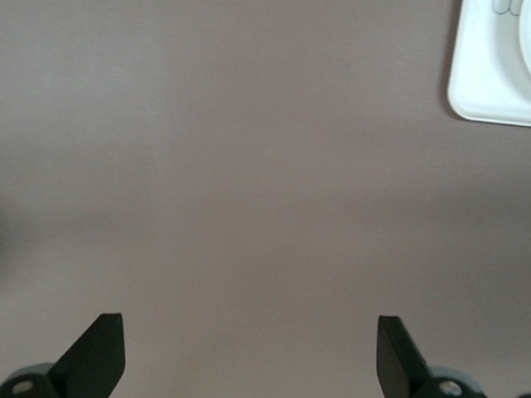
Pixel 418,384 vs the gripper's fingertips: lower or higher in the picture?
lower
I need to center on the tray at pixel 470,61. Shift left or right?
right
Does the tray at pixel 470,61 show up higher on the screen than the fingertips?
yes
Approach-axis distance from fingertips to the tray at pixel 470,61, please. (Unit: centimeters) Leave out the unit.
34.8
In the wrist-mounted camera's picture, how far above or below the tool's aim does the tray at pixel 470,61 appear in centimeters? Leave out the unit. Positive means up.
16.6
